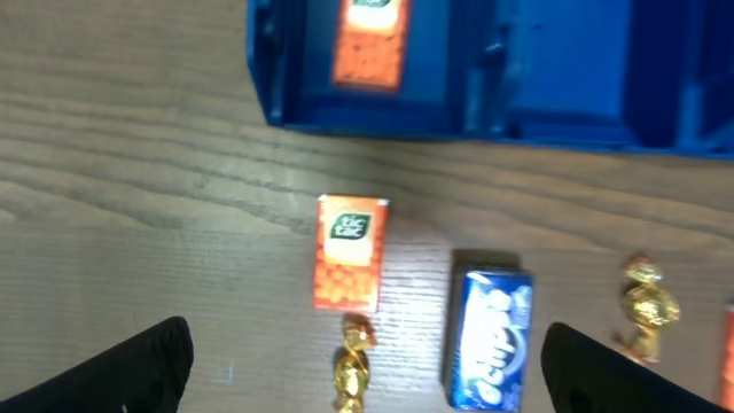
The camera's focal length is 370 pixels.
- Is the orange box located at (x=352, y=216) down or up from the long gold candy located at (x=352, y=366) as it appears in the image?
- Up
- gripper goes 1 in forward, fingertips past the long gold candy? Write 1 for yes and 0 for no.
- 0
- gripper too close to the orange box located at (x=352, y=216). which way should it move sideways, left or right?
- Right
- Is it true that advancing the gripper 1.8 in would make its fingertips overshoot the orange box located at (x=352, y=216)? Write 1 for yes and 0 for no.
- 0
